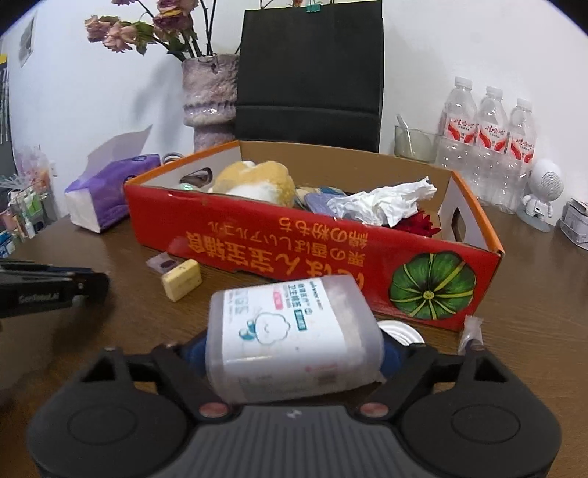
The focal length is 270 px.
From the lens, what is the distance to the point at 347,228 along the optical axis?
0.533ft

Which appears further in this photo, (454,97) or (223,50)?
(223,50)

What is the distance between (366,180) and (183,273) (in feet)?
0.91

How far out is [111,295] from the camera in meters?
0.20

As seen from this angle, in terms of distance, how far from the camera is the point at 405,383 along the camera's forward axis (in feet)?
0.22

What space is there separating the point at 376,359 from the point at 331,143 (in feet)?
1.28

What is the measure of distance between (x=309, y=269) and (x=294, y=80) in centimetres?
36.0

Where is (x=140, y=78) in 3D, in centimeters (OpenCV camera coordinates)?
(-46.4, -56.0, 57.7)

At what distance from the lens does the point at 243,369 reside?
10.0cm

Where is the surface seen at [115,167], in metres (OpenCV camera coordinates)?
(-0.250, -0.136, 0.302)

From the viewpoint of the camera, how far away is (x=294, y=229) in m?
0.18

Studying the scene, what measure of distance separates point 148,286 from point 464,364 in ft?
0.77

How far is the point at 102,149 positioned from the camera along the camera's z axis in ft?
0.86

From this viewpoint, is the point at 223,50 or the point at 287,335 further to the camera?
the point at 223,50

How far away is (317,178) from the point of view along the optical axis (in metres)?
0.39

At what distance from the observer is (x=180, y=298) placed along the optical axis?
0.20m

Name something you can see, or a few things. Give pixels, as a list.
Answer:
- white lid (401, 333)
- clear plastic cotton swab box (290, 338)

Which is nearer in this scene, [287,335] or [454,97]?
[287,335]
